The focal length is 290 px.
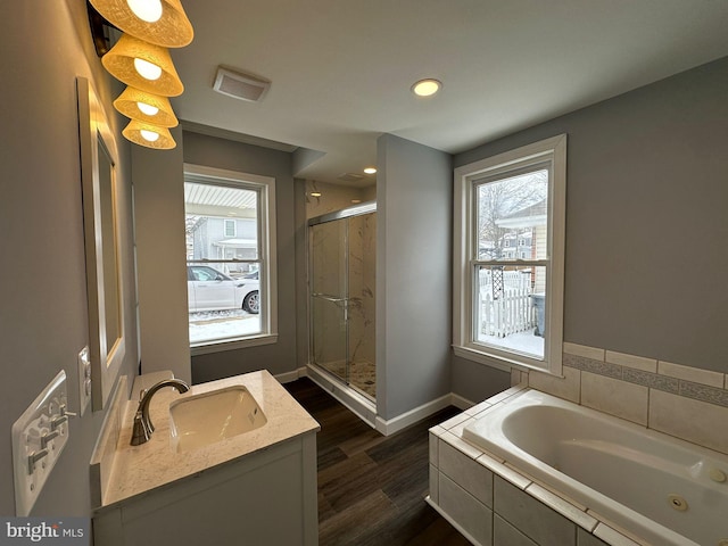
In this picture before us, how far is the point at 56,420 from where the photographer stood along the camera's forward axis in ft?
1.67

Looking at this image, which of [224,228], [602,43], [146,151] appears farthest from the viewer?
[224,228]

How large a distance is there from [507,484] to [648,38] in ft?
7.05

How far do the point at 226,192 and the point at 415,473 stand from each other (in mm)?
3016

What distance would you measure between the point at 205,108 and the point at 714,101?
2857 millimetres

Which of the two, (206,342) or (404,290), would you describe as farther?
(206,342)

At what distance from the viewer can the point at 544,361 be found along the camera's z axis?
2.19 m

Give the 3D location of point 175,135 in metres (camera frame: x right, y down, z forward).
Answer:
(-1.30, -0.95, 1.99)

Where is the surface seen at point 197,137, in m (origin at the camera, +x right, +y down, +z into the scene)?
(-1.59, -1.29, 2.74)

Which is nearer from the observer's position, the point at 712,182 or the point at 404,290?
the point at 712,182

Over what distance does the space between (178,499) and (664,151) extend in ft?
9.09

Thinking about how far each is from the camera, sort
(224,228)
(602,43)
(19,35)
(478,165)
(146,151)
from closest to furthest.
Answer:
(19,35), (602,43), (146,151), (478,165), (224,228)

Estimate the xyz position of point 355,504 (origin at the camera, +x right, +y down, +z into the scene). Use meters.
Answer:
(-0.05, 1.38, 1.71)

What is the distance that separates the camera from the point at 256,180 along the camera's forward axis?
307 centimetres

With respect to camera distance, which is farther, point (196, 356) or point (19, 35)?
point (196, 356)

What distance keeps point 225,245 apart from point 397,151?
1.96 m

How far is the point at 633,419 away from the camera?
1757 mm

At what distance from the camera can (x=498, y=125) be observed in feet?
7.02

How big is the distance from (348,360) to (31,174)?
3.00 m

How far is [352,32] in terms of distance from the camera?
1.28 metres

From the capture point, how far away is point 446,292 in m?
2.71

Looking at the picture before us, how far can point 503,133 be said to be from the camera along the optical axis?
2.27m

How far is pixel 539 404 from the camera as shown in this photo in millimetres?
1971
